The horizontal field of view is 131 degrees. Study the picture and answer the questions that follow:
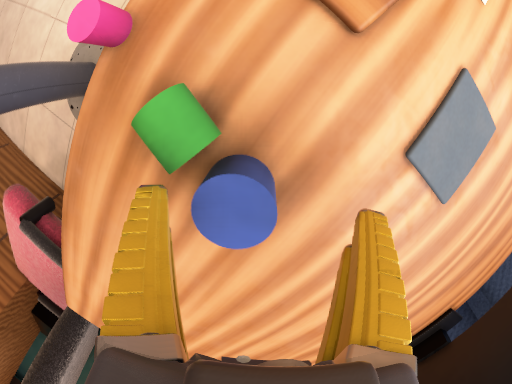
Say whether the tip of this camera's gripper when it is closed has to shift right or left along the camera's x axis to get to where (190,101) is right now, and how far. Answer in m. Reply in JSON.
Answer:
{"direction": "left", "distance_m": 0.046}

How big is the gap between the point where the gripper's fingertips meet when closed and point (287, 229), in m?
0.070

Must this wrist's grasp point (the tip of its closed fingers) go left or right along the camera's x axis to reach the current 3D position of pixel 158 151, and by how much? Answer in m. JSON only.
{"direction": "left", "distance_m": 0.066}

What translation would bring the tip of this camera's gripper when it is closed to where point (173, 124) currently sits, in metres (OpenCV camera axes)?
(-0.053, -0.063, -0.020)

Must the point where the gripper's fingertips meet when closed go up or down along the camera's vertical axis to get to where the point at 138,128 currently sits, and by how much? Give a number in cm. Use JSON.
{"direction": "up", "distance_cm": 6.3}

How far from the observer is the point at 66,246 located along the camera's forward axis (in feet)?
0.802

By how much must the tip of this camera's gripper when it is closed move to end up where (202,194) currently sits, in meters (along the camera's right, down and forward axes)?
(-0.039, -0.020, 0.000)

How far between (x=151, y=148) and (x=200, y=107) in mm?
43

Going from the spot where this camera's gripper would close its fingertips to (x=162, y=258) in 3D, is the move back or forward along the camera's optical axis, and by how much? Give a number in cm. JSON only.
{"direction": "back", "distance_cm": 6.7}

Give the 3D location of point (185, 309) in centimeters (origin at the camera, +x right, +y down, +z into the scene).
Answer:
(-10.0, 16.7, 27.6)

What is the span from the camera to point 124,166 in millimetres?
187

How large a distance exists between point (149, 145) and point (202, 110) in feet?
0.139

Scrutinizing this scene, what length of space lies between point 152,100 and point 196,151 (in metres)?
0.043

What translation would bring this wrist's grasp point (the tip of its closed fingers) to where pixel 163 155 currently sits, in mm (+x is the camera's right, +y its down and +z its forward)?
(-63, -45, -12)

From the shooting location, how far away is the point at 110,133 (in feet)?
0.568

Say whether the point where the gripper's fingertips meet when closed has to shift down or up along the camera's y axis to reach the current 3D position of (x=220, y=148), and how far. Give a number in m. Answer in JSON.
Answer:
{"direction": "up", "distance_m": 0.057}

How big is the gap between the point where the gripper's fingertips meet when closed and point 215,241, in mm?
40

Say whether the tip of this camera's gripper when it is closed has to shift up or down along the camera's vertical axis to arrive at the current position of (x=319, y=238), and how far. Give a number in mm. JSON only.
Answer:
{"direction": "down", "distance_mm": 24}

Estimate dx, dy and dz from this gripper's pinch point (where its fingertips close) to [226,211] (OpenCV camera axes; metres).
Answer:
(-0.024, -0.009, 0.005)

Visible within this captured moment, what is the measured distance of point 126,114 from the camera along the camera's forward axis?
0.543 ft
